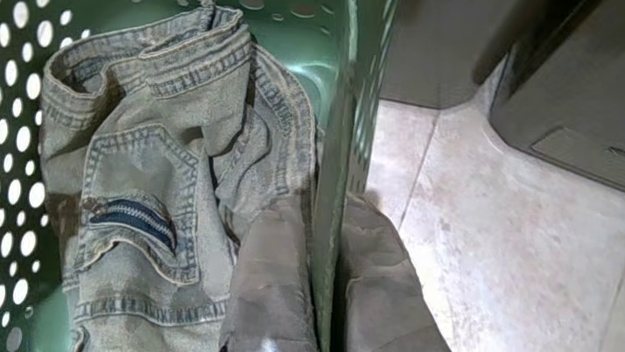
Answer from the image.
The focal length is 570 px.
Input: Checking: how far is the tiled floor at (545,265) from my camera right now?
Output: 88.2 centimetres
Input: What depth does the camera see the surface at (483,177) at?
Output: 91.1 centimetres
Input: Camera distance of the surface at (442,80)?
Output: 81.2 centimetres
